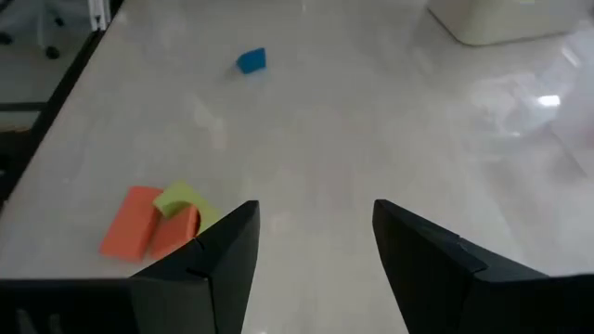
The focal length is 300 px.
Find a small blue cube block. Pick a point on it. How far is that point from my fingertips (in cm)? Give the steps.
Where the fingertips would meet: pixel (324, 215), depth: about 10.9 cm
Small blue cube block: pixel (252, 59), depth: about 36.0 cm
Ahead = object depth - fingertip depth = 36.0 - 10.9 = 25.1 cm
Right of the fingertips: about -6.1 cm
Down from the fingertips: about -14.3 cm
Total distance = sqrt(ahead^2 + right^2 + down^2) = sqrt(25.1^2 + (-6.1)^2 + (-14.3)^2) = 29.5 cm
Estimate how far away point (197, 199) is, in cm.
24.0
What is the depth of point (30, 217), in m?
0.262
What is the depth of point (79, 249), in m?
0.245
